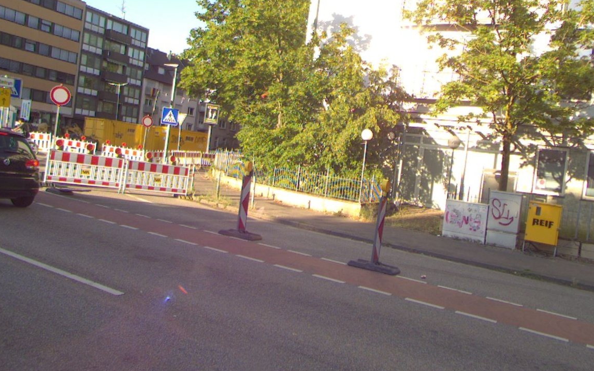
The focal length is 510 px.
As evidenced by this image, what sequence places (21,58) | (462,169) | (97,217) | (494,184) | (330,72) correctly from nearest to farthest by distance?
1. (97,217)
2. (494,184)
3. (462,169)
4. (330,72)
5. (21,58)

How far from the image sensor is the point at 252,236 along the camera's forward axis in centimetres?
1021

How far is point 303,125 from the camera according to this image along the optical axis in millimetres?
18410

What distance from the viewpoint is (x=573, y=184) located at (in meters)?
17.5

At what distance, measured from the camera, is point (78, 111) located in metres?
68.9

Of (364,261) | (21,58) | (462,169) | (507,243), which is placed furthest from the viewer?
(21,58)

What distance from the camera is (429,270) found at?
947 centimetres

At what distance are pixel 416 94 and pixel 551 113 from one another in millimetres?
6119

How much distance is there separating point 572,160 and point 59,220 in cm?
1607

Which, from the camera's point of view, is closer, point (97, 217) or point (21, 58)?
point (97, 217)

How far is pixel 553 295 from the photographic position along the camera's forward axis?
886 cm

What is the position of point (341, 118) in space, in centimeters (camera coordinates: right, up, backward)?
(157, 227, -1785)

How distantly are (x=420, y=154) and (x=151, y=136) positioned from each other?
33.5m

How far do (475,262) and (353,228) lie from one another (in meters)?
3.72

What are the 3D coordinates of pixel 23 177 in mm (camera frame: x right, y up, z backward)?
(-5145, 152, -9636)

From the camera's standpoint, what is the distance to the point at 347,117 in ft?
53.8

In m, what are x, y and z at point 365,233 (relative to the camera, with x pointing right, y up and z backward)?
(1.80, -1.19, -13.37)

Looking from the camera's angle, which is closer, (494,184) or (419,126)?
(494,184)

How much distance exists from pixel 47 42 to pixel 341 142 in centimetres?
5945

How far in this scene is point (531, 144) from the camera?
1813cm

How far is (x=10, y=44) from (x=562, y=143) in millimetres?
63381

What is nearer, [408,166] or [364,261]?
[364,261]

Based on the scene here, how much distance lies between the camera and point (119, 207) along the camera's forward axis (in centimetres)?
1244
